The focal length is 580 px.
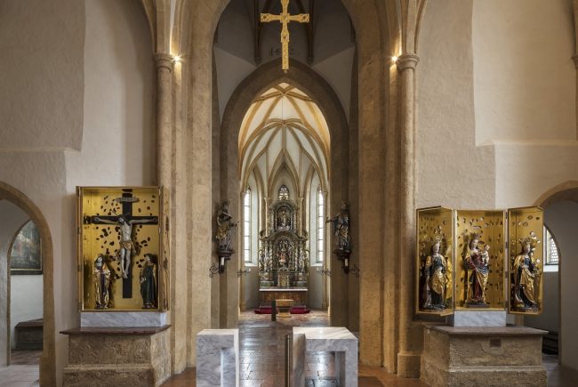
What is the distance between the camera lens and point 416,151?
1065cm

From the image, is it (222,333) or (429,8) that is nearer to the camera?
(222,333)

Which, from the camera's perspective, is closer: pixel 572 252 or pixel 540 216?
pixel 540 216

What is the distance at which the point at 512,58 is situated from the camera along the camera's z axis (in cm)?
1076

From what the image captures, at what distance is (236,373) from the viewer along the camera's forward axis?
870 centimetres

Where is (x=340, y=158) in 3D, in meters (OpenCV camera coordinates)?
(1.58, -1.07, 18.05)

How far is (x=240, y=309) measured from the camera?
2528 cm

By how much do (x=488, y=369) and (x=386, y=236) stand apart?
2969mm

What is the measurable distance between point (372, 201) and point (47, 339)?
6335 millimetres

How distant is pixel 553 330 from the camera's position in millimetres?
13828

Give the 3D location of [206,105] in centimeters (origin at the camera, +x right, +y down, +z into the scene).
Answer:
(-165, -176, 1166)

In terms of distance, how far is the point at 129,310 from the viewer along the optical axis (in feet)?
32.1

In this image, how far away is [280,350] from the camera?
1278cm

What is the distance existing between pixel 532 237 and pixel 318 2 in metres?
11.1

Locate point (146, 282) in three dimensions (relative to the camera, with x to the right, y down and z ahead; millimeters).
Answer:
(-2416, 1505, 9859)

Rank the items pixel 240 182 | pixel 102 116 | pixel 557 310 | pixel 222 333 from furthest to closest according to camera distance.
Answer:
1. pixel 240 182
2. pixel 557 310
3. pixel 102 116
4. pixel 222 333

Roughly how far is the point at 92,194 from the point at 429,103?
6231 mm

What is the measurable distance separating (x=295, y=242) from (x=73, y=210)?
1851cm

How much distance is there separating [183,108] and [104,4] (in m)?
2.36

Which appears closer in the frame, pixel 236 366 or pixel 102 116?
pixel 236 366

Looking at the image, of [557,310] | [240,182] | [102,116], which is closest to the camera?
[102,116]

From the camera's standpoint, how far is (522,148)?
34.5 feet

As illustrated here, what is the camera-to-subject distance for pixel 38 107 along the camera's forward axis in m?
10.5
